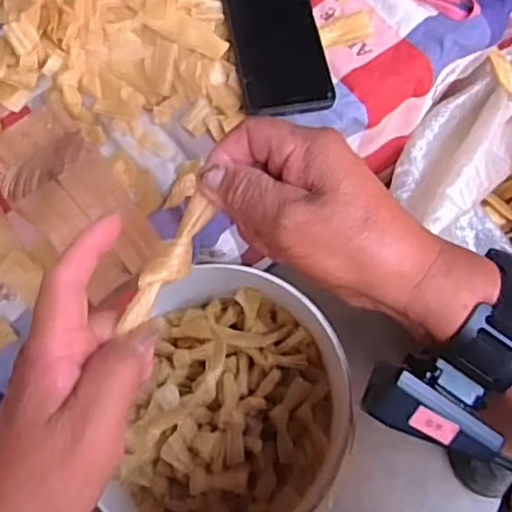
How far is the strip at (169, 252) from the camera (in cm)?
34.6
